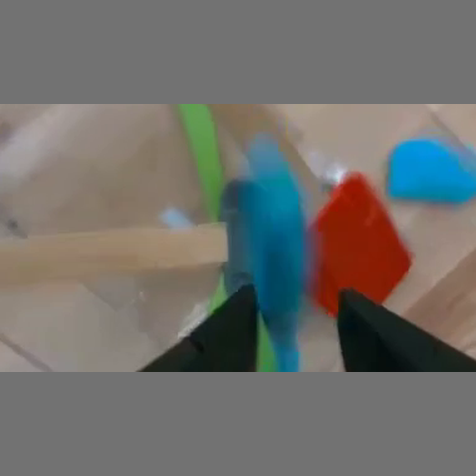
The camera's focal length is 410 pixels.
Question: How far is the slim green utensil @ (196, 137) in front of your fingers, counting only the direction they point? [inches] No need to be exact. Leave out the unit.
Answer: 6

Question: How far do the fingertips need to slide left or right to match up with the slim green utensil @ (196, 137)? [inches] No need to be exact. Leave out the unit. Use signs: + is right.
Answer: -2

